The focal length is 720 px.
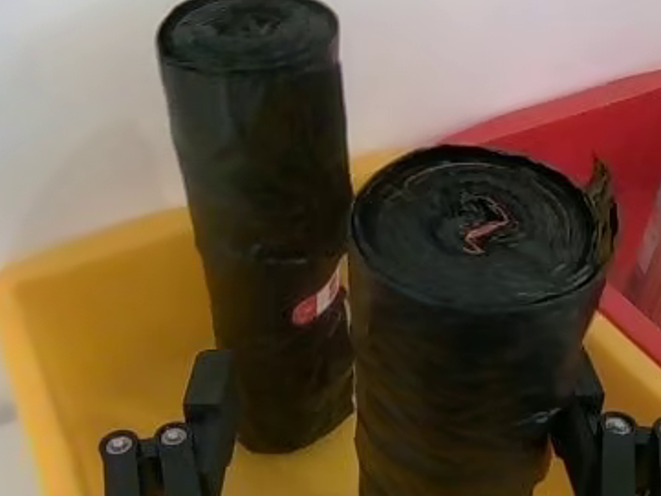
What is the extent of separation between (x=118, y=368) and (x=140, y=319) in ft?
0.074

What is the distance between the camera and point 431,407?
0.125 m

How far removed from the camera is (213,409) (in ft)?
0.527

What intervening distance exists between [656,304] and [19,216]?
0.249m

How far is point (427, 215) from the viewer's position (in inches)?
5.33

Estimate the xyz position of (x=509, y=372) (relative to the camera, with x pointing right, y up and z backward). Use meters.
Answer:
(0.030, -0.020, -0.116)

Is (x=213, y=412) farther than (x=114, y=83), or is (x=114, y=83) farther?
(x=114, y=83)

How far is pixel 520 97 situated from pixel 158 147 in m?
0.176

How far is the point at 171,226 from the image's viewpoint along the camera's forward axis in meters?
0.269

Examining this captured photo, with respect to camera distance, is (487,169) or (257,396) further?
(257,396)

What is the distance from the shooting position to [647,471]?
141 mm

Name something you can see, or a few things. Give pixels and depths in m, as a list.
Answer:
- labelled black roll (266, 218): 0.188 m

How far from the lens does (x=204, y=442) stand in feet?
0.509

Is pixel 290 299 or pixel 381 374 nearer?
pixel 381 374

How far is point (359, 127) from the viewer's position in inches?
11.92

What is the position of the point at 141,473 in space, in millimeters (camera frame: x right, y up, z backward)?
(-38, -46, -147)

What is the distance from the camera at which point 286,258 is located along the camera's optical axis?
0.198 m
